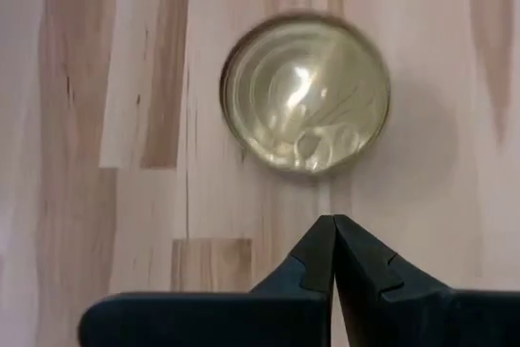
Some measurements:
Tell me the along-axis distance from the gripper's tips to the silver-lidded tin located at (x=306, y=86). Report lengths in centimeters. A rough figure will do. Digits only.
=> 10
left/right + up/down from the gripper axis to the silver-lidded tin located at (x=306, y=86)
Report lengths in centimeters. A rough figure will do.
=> 1 to the left / 4 up
